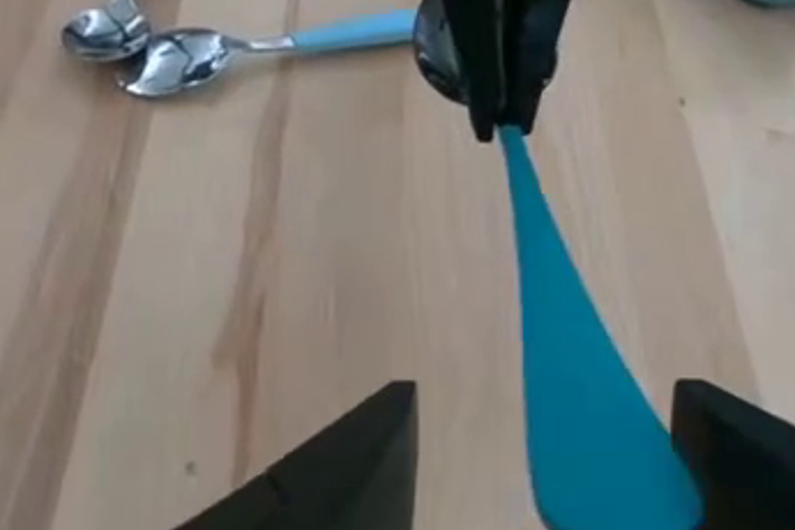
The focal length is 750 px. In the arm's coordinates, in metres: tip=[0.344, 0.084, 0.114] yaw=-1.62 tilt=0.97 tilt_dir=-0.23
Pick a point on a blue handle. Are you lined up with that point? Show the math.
Blue handle: pixel (588, 415)
Going straight down, the gripper lands at: (545, 406)
Error right in the picture: about 0.003 m
Error up in the picture: about -0.005 m
Picture right, in the arm's axes = (cos(yaw), sin(yaw)) = (cos(-1.62), sin(-1.62)) = (-0.049, -0.999)
Picture up, in the arm's axes = (-sin(yaw), cos(yaw)) = (0.999, -0.049)
Move = error right * picture right + error up * picture up = 0.003 * (-0.049, -0.999) + (-0.005) * (0.999, -0.049) = (-0.005, -0.003) m
Target = tip + move = (0.344, 0.084) + (-0.005, -0.003) = (0.339, 0.081) m
Length of the move = sqrt((-0.005)^2 + (-0.003)^2) = 0.006 m
Lined up (within 0.02 m)? 0.006 < 0.02, so yes
